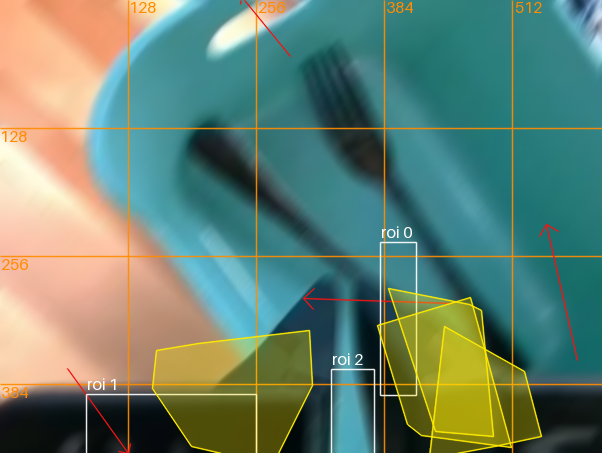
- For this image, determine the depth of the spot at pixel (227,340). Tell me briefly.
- Depth: 0.178 m.
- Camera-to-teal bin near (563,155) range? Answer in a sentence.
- The teal bin near (563,155) sits about 0.162 m away.
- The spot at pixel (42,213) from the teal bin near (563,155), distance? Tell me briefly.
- Best guess: 0.203 m.
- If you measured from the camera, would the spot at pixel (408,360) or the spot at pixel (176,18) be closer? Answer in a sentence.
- That would be the spot at pixel (408,360).
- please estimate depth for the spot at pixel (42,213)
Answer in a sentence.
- It's roughly 0.169 m from the lens.
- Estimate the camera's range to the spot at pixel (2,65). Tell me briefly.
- Depth: 0.171 m.
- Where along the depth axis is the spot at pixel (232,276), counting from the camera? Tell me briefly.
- Around 0.177 m.
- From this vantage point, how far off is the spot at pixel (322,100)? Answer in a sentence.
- I'd say 0.184 m.
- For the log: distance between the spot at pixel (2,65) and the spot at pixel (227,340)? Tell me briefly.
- Somewhere around 0.143 m.
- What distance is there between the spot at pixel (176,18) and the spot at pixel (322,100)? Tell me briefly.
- 0.087 m or so.
